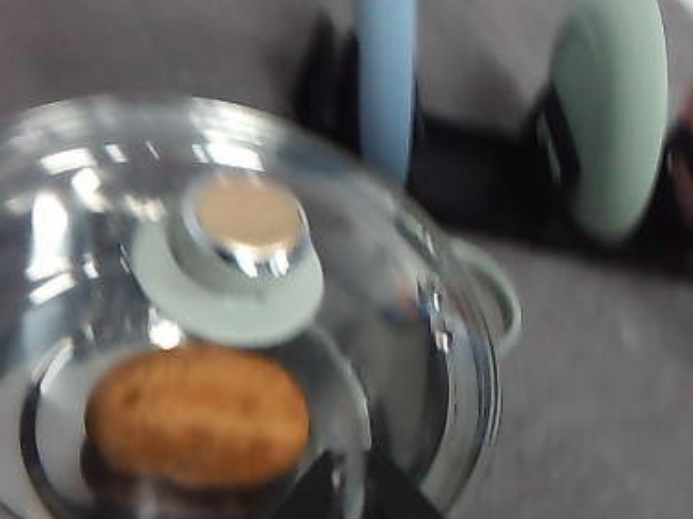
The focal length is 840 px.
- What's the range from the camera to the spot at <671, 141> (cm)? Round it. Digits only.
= 70
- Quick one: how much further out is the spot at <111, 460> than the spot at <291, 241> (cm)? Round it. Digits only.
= 7
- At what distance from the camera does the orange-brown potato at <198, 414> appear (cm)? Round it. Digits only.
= 35
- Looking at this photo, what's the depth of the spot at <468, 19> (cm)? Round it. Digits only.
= 85
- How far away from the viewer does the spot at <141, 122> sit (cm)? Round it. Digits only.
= 39
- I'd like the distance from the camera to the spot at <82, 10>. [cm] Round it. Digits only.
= 66
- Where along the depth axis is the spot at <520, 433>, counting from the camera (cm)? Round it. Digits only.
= 52
